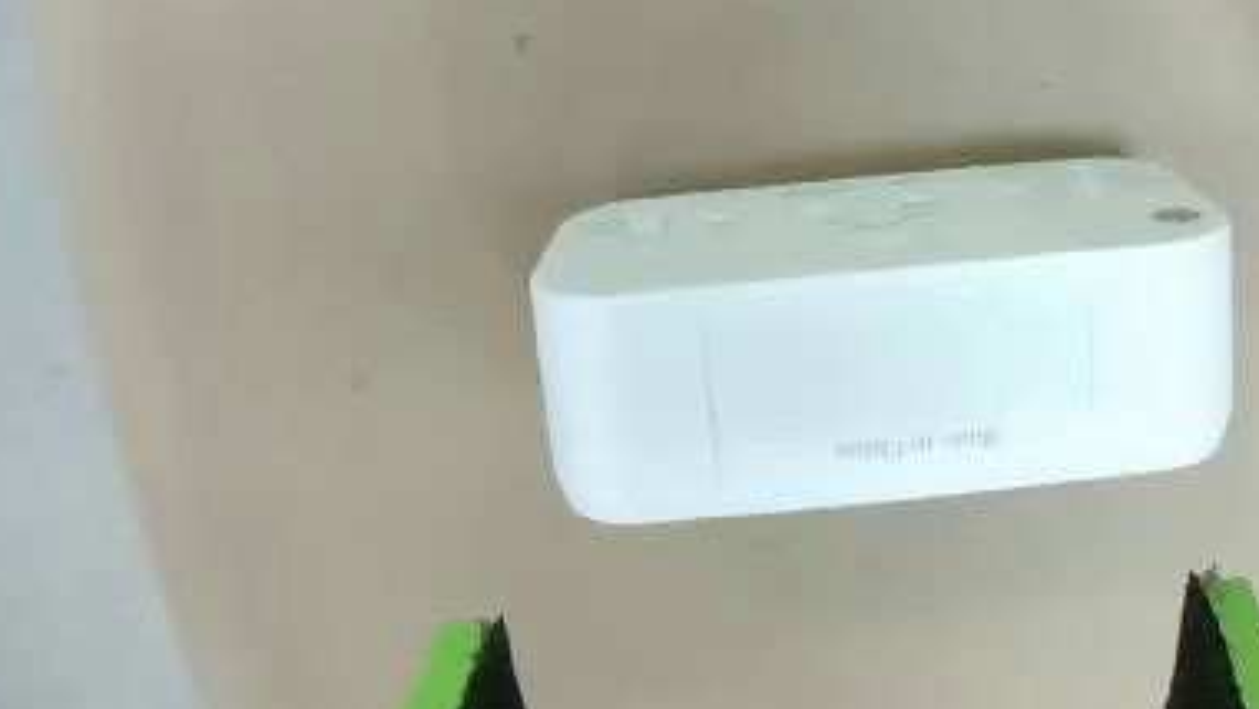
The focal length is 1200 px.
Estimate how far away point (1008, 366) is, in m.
0.21
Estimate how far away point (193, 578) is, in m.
0.31
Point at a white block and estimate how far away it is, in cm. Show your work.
Position in the image: (882, 332)
Endpoints: (541, 372), (1230, 305)
Apparent size = √((1230 - 541)² + (372 - 305)²) = 692 px
Physical size ≈ 13.0 cm
Distance = focal length · physical size / apparent size = 1200 · 13.0 / 692 = 22.5 cm
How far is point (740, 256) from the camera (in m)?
0.22
